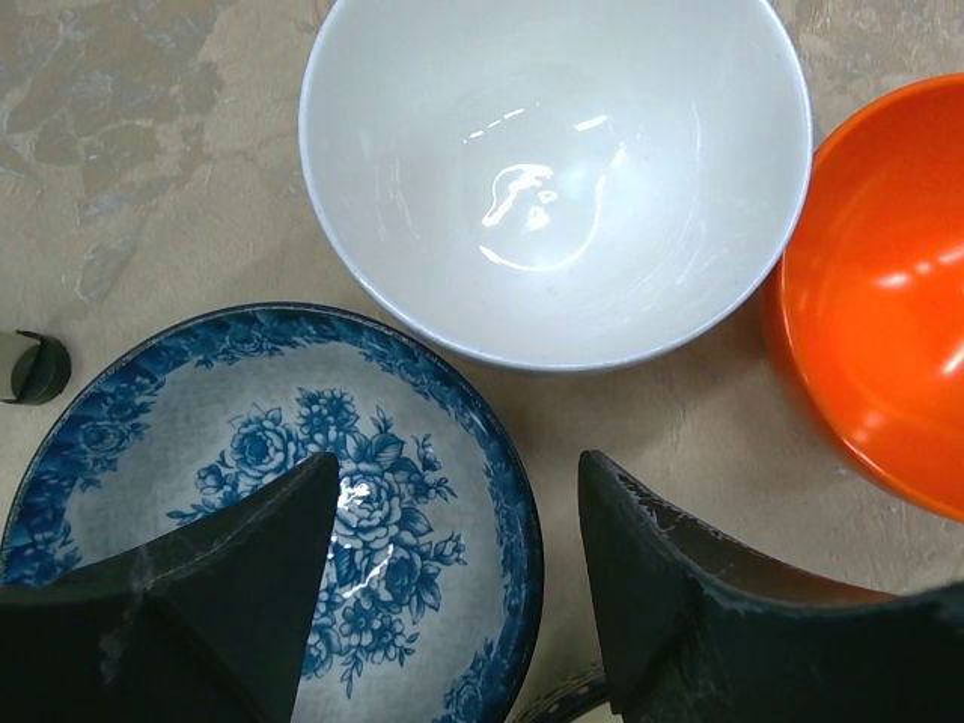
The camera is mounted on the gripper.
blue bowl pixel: (286, 439)
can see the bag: no
